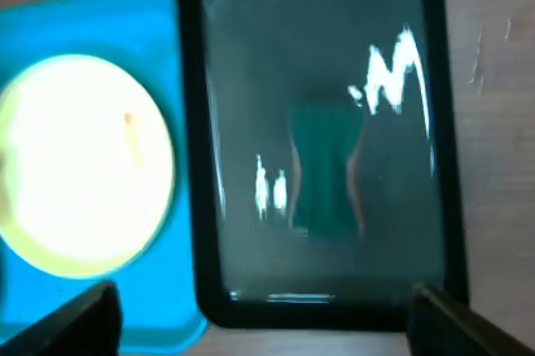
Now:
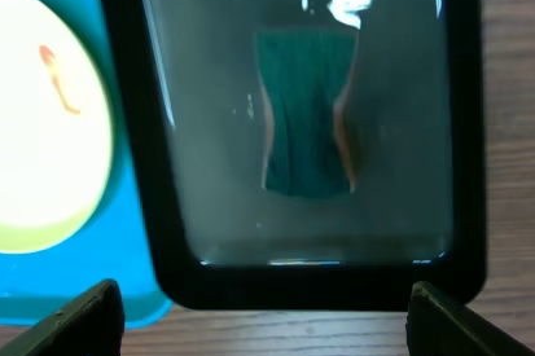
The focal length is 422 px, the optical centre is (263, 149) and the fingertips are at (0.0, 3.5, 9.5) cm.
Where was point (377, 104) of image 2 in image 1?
[380, 166]
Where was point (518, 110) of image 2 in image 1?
[491, 180]
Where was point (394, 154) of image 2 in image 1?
[394, 206]
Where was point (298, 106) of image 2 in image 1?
[321, 161]
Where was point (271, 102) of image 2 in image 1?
[300, 158]
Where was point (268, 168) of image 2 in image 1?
[294, 212]
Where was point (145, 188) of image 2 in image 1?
[197, 222]
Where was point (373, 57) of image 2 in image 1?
[376, 131]
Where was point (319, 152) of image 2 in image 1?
[335, 198]
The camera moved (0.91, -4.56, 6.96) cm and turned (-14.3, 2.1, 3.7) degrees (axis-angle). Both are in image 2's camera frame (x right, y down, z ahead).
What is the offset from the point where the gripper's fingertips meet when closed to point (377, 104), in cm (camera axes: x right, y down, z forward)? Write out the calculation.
Match in image 1: (380, 166)
Lens distortion: small
Without the rotation = (380, 166) rotated by (14.3, -2.1, -3.7) degrees = (363, 52)
Shift in y = 52 − 104 = -52 px
Pixels from centre = 52 − 149 = -97 px
Depth = (focal length × move down − pixels from centre × move ahead) ÷ shift = (422 × (-4.56) − (-97) × 6.96) ÷ (-52) = (-1924.32 − (-675.12)) ÷ (-52) = -1249.2 ÷ (-52) = 24.0 cm
Right of the camera = (x − centre x) × depth ÷ focal length = (377 − 263) × 24.0 ÷ 422 = 6.5 cm
Down from the camera = (y − centre y) × depth ÷ focal length = (104 − 149) × 24.0 ÷ 422 = -2.6 cm
Offset = (right, down, depth) − fingertips = (6.5, -2.6, 24.0) − (0.0, 3.5, 9.5) = (6.5, -6.1, 14.5) cm
Would closing now pinch that exact spot? no
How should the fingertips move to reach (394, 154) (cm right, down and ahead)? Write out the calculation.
Match in image 1: (394, 206)
Lens distortion: small
Without the rotation = (394, 206) rotated by (14.3, -2.1, -3.7) degrees = (377, 92)
Shift in y = 92 − 154 = -62 px
Pixels from centre = 92 − 149 = -57 px
Depth = (focal length × move down − pixels from centre × move ahead) ÷ shift = (422 × (-4.56) − (-57) × 6.96) ÷ (-62) = (-1924.32 − (-396.72)) ÷ (-62) = -1527.6 ÷ (-62) = 24.6 cm
Right of the camera = (x − centre x) × depth ÷ focal length = (394 − 263) × 24.6 ÷ 422 = 7.6 cm
Down from the camera = (y − centre y) × depth ÷ focal length = (154 − 149) × 24.6 ÷ 422 = 0.3 cm
Offset = (right, down, depth) − fingertips = (7.6, 0.3, 24.6) − (0.0, 3.5, 9.5) = (7.6, -3.2, 15.1) cm
Would closing now pinch that exact spot? no
